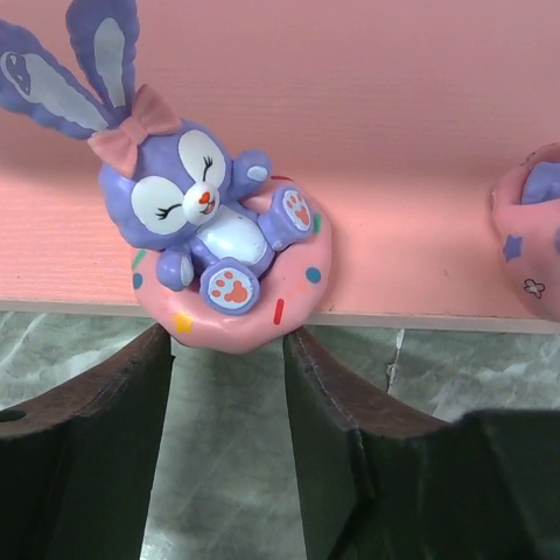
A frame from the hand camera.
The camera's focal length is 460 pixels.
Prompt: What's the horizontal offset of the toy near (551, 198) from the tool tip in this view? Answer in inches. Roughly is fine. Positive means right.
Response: 4

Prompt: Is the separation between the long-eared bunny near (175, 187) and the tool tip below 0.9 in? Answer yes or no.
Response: no

